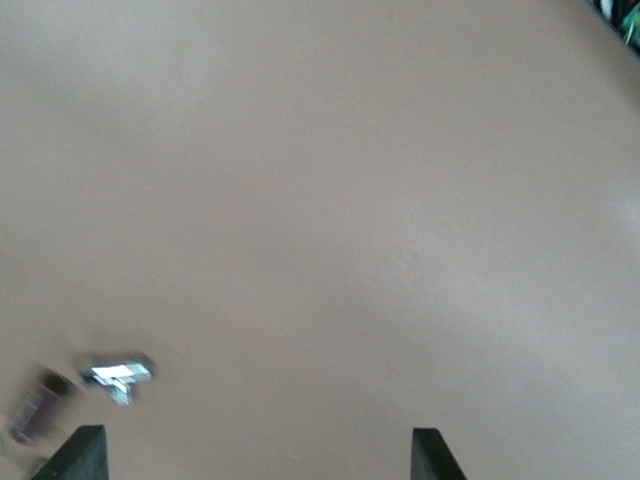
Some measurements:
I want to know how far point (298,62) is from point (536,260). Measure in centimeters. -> Approx. 28.2 cm
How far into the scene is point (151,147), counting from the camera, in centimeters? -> Approx. 43.2 cm
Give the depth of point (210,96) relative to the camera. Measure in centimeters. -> Approx. 43.1 cm
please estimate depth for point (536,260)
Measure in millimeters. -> Approx. 494 mm
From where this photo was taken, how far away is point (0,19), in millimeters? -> Approx. 400 mm
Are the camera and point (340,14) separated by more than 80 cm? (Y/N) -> N
